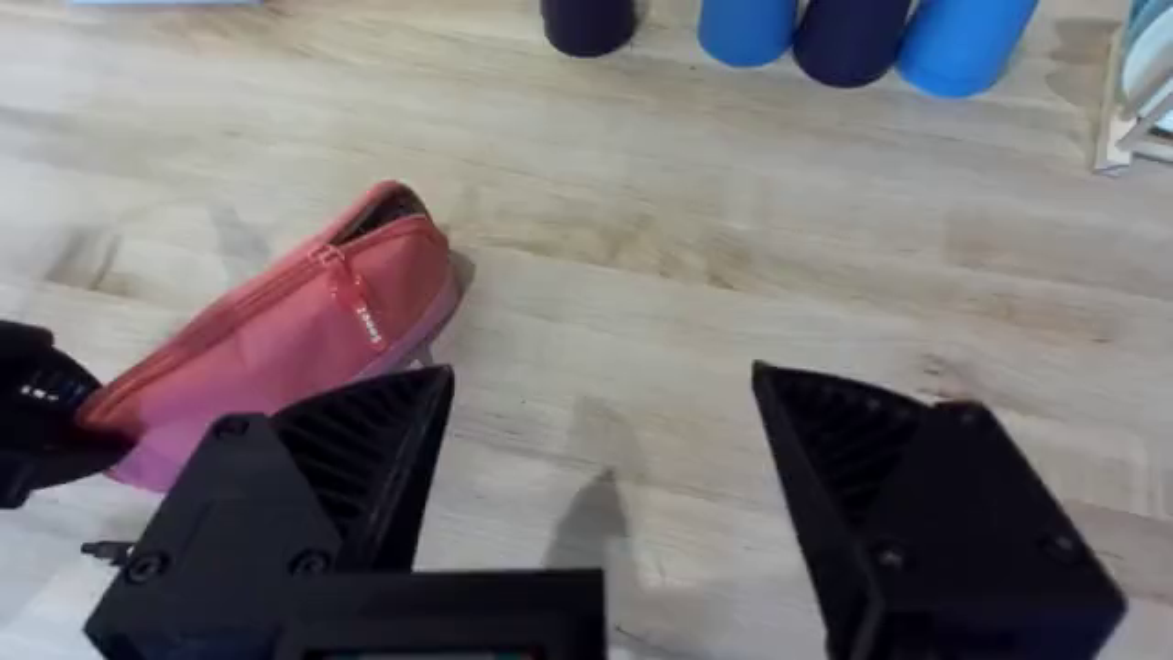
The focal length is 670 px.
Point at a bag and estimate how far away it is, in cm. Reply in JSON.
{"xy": [277, 340], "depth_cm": 36.6}
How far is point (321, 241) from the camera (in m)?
0.377
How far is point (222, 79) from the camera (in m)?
0.542
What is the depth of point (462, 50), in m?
0.535
